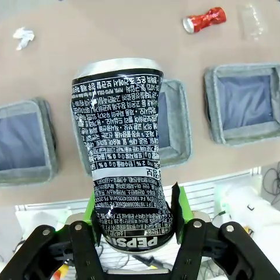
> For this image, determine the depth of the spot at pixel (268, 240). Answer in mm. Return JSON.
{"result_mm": 468}
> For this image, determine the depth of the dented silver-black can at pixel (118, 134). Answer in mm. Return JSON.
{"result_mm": 97}
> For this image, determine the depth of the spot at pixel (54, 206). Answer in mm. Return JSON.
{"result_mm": 759}
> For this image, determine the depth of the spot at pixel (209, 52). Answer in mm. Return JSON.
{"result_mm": 568}
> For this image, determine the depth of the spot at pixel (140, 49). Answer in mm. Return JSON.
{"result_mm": 550}
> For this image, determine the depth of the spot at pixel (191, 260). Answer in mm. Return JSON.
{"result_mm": 78}
